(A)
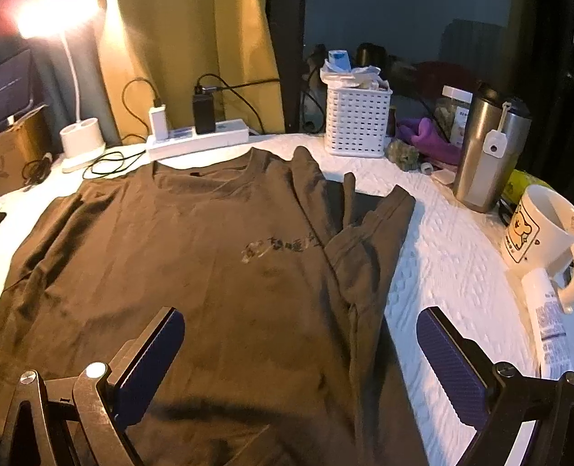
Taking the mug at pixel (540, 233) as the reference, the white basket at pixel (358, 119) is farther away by twenty centimetres.
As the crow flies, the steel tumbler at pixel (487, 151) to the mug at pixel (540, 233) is twelve centimetres.
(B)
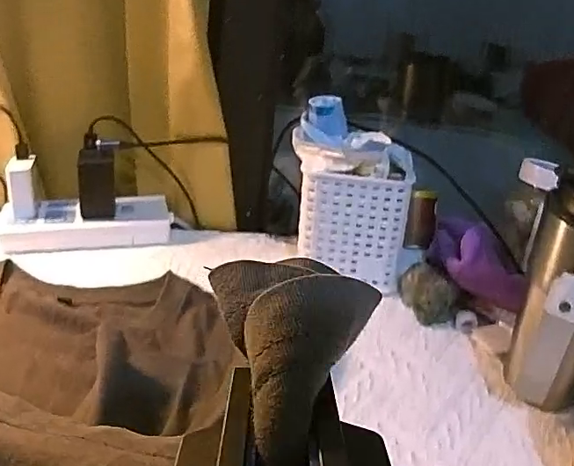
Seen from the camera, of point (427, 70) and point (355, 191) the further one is point (427, 70).
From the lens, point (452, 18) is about fifty-five centimetres away.
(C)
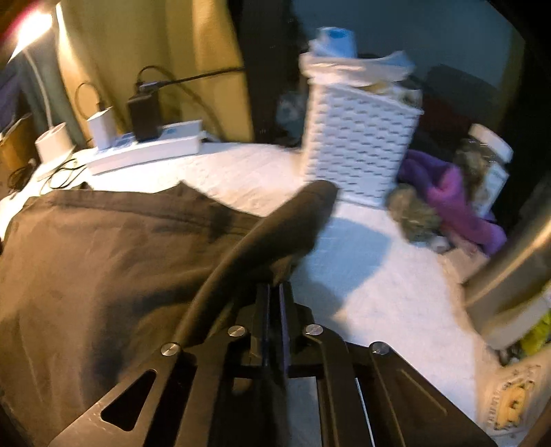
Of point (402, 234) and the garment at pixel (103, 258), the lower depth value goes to the garment at pixel (103, 258).
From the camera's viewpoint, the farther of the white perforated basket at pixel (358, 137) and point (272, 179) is point (272, 179).
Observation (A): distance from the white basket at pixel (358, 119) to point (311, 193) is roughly seventeen centimetres
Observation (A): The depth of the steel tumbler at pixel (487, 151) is twenty-six centimetres.
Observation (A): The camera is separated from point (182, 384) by seventeen centimetres.
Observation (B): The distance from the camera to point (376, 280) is fifty centimetres.
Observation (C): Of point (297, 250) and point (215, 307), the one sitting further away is point (297, 250).
